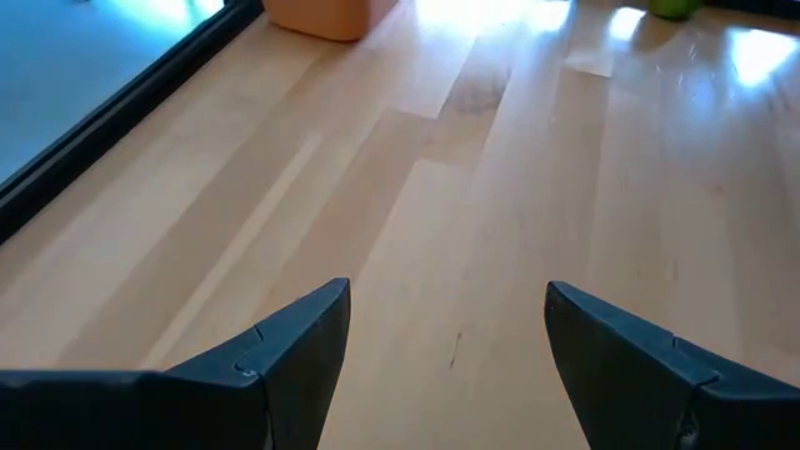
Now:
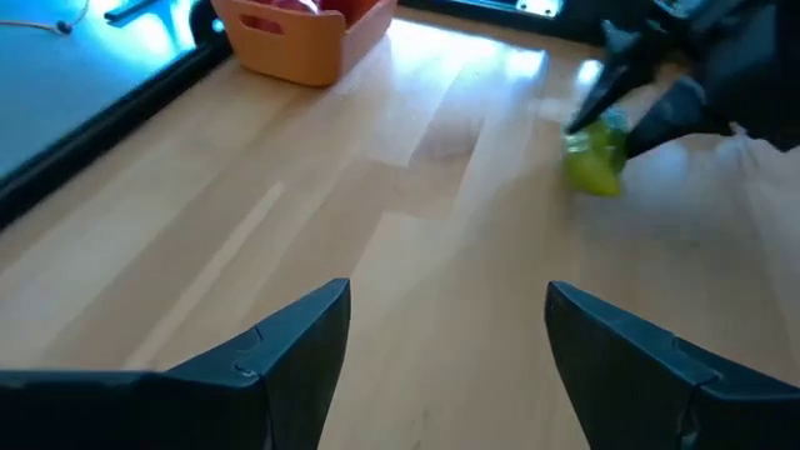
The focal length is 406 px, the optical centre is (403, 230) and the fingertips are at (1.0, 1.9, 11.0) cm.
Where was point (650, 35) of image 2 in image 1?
out of view
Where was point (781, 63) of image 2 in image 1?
out of view
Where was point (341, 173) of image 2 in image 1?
[373, 125]
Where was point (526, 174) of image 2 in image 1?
[553, 125]
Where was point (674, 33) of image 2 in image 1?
out of view
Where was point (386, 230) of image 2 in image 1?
[416, 184]
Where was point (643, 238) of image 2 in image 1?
[667, 185]
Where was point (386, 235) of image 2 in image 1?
[418, 185]
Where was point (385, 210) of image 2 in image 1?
[416, 162]
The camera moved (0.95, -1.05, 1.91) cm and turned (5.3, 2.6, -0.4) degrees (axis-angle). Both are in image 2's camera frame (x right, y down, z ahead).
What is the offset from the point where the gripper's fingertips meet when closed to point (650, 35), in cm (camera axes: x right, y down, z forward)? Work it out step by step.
In image 1: out of view, so can't triangulate
Estimated depth ≈ 25.0 cm
Right of the camera ≈ 15.4 cm
Down from the camera ≈ -12.1 cm
From the fingertips = (right, down, depth) − fingertips = (15.4, -12.1, 25.0) − (1.0, 1.9, 11.0) = (14.4, -14.0, 14.0) cm
Would closing now pinch that exact spot? no
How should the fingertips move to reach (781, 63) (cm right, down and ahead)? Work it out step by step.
In image 1: out of view, so can't triangulate
Estimated depth ≈ 19.2 cm
Right of the camera ≈ 18.1 cm
Down from the camera ≈ -8.0 cm
From the fingertips = (right, down, depth) − fingertips = (18.1, -8.0, 19.2) − (1.0, 1.9, 11.0) = (17.1, -9.9, 8.2) cm
Would closing now pinch that exact spot? no
